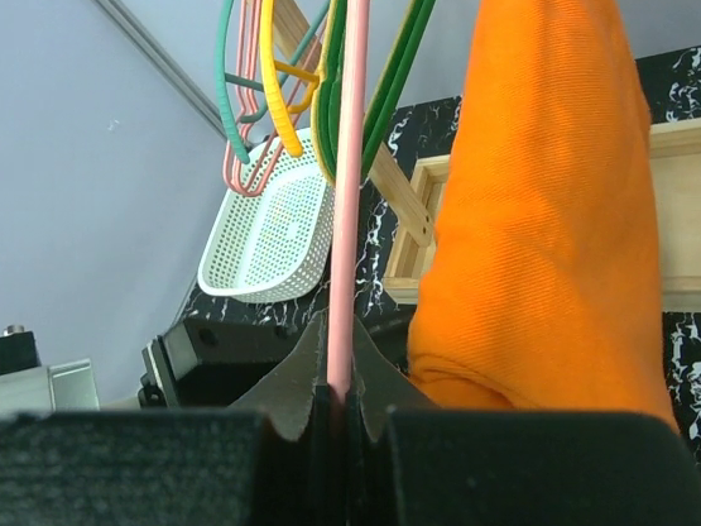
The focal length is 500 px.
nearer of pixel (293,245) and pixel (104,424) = Pixel (104,424)
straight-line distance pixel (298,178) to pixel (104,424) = 1000 mm
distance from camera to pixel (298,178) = 1012 mm
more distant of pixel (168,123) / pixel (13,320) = Pixel (168,123)
